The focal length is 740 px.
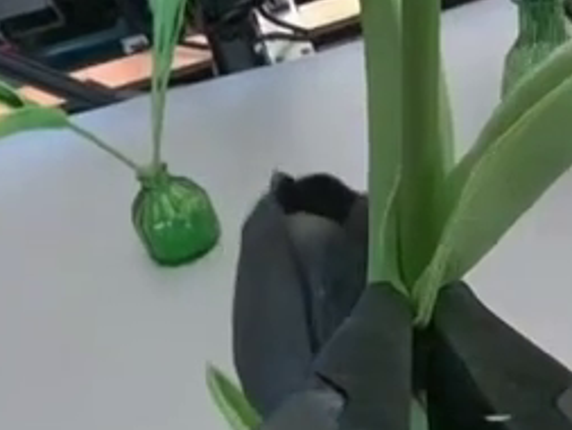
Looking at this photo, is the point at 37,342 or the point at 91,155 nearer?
the point at 37,342

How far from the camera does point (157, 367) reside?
1.807ft

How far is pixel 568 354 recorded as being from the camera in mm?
462

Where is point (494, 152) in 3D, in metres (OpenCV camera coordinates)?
(0.030, -0.009, 0.102)

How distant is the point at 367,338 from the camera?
0.08 meters

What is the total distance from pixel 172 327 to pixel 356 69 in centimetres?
34.7

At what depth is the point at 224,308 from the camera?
1.890 ft

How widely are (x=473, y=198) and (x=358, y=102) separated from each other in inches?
24.90

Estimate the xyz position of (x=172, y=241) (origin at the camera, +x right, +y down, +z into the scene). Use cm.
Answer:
(-9.0, 2.1, 61.0)

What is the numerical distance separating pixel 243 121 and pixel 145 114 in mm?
112

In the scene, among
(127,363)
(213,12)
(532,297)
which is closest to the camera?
(532,297)

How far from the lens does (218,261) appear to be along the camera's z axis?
0.62 meters

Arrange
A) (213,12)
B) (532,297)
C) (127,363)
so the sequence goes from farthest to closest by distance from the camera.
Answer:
1. (213,12)
2. (127,363)
3. (532,297)

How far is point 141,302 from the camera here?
1.990 feet

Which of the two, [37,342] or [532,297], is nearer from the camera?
[532,297]

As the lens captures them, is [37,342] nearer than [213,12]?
Yes

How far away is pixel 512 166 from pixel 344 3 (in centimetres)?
84.0

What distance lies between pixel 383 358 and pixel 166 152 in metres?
0.68

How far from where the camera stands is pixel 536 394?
6.9cm

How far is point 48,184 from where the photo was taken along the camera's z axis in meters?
0.77

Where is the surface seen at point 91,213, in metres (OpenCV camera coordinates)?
(-0.182, -0.002, 0.714)

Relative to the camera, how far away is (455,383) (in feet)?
0.27

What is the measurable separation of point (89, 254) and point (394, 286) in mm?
599
